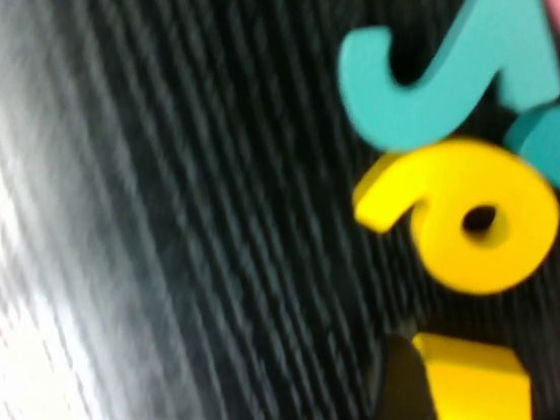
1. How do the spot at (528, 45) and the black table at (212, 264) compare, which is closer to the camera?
The spot at (528, 45).
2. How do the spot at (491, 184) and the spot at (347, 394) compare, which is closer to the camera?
The spot at (491, 184).
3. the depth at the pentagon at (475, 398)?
129 millimetres.
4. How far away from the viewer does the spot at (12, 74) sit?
126 millimetres.
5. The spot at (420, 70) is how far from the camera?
123 millimetres.
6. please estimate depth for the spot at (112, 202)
133 millimetres.
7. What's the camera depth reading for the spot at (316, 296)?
138 millimetres.
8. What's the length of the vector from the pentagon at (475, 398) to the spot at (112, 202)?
87 millimetres.
